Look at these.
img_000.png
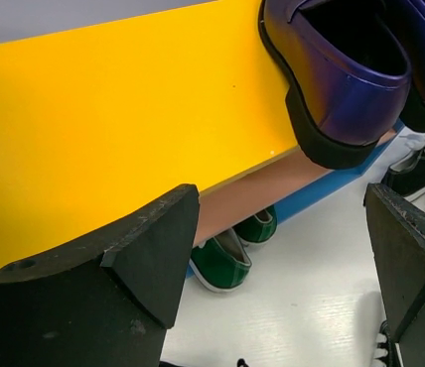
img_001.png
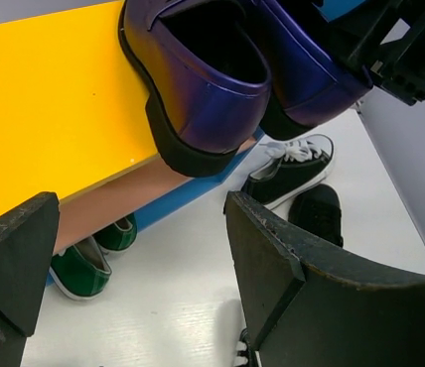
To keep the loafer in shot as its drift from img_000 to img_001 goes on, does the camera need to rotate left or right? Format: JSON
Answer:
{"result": "left"}
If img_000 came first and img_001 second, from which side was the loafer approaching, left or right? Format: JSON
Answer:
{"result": "right"}
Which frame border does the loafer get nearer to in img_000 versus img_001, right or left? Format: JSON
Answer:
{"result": "right"}
